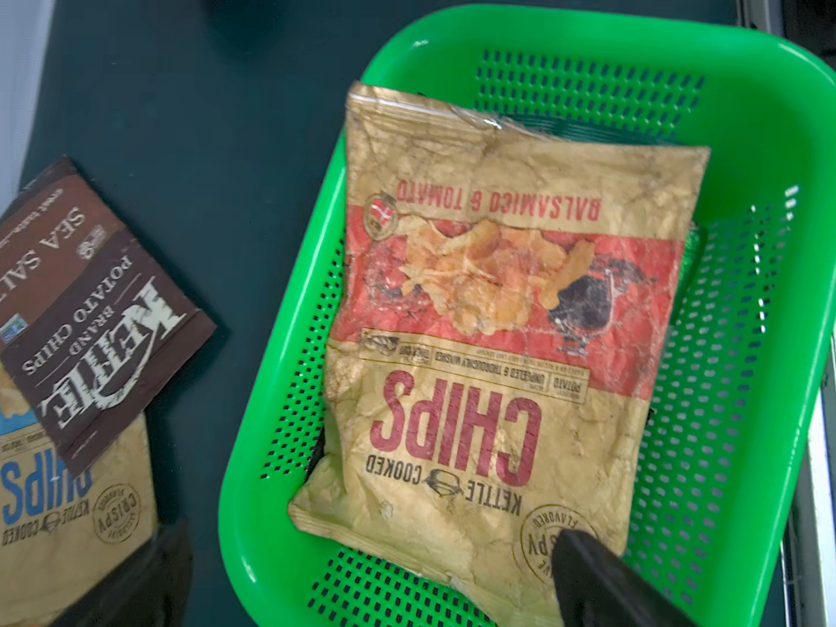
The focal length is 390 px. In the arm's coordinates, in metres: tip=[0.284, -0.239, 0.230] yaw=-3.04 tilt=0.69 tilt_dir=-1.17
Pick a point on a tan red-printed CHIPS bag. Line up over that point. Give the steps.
Tan red-printed CHIPS bag: at (494, 357)
Where the gripper would land: (432, 465)
Gap right in the image ≈ 0.042 m
Gap up in the image ≈ 0.062 m
Image right, in the arm's axes = (cos(yaw), sin(yaw)) = (cos(-3.04), sin(-3.04)) = (-0.995, -0.101)
Image up, in the arm's axes = (-sin(yaw), cos(yaw)) = (0.101, -0.995)
Move = gap right × image right + gap up × image up = 0.042 × (-0.995, -0.101) + 0.062 × (0.101, -0.995) = (-0.036, -0.066) m
New position = tip + move = (0.284, -0.239) + (-0.036, -0.066) = (0.248, -0.305) m
Length of the move = √((-0.036)² + (-0.066)²) = 0.075 m
Already lined up (within 0.02 m)? 0.075 ≥ 0.02, so no
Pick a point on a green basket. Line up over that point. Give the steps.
Green basket: at (812, 118)
Where the gripper would land: (432, 465)
Gap right in the image ≈ 0.198 m
Gap up in the image ≈ 0.166 m
Image right, in the arm's axes = (cos(yaw), sin(yaw)) = (cos(-3.04), sin(-3.04)) = (-0.995, -0.101)
Image up, in the arm's axes = (-sin(yaw), cos(yaw)) = (0.101, -0.995)
Move = gap right × image right + gap up × image up = 0.198 × (-0.995, -0.101) + 0.166 × (0.101, -0.995) = (-0.180, -0.185) m
New position = tip + move = (0.284, -0.239) + (-0.180, -0.185) = (0.104, -0.424) m
Length of the move = √((-0.180)² + (-0.185)²) = 0.258 m
Already lined up (within 0.02 m)? 0.258 ≥ 0.02, so no
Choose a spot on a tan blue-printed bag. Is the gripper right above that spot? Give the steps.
Tan blue-printed bag: at (24, 495)
Where the gripper would land: (432, 465)
Gap right in the image ≈ -0.362 m
Gap up in the image ≈ -0.035 m
Image right, in the arm's axes = (cos(yaw), sin(yaw)) = (cos(-3.04), sin(-3.04)) = (-0.995, -0.101)
Image up, in the arm's axes = (-sin(yaw), cos(yaw)) = (0.101, -0.995)
Move = gap right × image right + gap up × image up = -0.362 × (-0.995, -0.101) + (-0.035) × (0.101, -0.995) = (0.357, 0.071) m
New position = tip + move = (0.284, -0.239) + (0.357, 0.071) = (0.641, -0.168) m
Length of the move = √(0.357² + 0.071²) = 0.364 m
Lined up (within 0.02 m)? 0.364 ≥ 0.02, so no
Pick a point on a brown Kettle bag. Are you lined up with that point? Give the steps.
Brown Kettle bag: at (82, 316)
Where the gripper would land: (432, 465)
Gap right in the image ≈ -0.307 m
Gap up in the image ≈ 0.111 m
Image right, in the arm's axes = (cos(yaw), sin(yaw)) = (cos(-3.04), sin(-3.04)) = (-0.995, -0.101)
Image up, in the arm's axes = (-sin(yaw), cos(yaw)) = (0.101, -0.995)
Move = gap right × image right + gap up × image up = -0.307 × (-0.995, -0.101) + 0.111 × (0.101, -0.995) = (0.317, -0.079) m
New position = tip + move = (0.284, -0.239) + (0.317, -0.079) = (0.601, -0.318) m
Length of the move = √(0.317² + (-0.079)²) = 0.327 m
Lined up (within 0.02 m)? 0.327 ≥ 0.02, so no
